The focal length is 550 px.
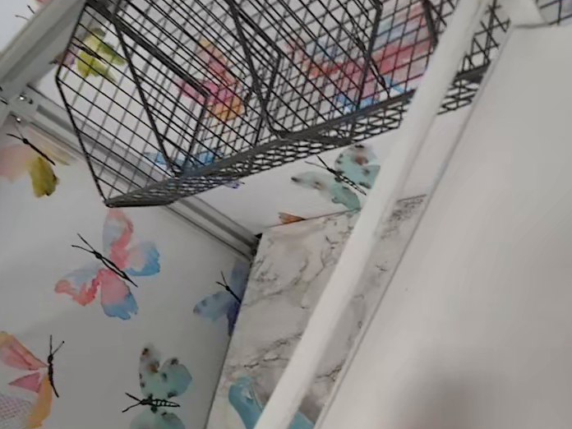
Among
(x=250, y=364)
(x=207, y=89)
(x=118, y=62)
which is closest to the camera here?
(x=207, y=89)

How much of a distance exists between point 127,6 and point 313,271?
1.215ft

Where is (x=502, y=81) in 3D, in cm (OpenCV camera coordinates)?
(7.2, -3.9, 18.5)

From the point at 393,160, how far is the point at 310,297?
1.880 feet

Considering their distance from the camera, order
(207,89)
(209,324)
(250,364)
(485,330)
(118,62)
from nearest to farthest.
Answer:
(485,330)
(207,89)
(118,62)
(250,364)
(209,324)

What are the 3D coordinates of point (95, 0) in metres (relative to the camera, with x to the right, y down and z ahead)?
(-0.152, -0.157, 0.499)

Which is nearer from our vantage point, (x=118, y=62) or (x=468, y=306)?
(x=468, y=306)

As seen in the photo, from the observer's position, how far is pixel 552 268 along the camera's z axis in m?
0.141

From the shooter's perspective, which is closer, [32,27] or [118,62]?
[32,27]

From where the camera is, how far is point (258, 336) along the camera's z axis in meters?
0.771

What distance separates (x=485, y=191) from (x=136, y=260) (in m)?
0.713

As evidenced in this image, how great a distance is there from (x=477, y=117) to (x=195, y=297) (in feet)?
2.407

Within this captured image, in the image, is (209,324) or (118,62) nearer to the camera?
(118,62)

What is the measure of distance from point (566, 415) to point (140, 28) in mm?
496

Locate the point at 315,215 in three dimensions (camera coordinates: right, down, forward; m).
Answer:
(0.047, 0.007, 0.800)

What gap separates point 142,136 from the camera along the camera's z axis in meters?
0.743

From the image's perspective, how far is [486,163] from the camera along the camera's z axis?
0.174 meters

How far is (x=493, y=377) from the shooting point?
138mm

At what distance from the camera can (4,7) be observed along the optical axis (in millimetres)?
614

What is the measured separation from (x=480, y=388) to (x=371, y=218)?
5.6 centimetres

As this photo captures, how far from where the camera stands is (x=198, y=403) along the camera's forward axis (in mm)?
854

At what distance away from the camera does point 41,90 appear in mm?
727

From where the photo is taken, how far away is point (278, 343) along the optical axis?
73.3 centimetres
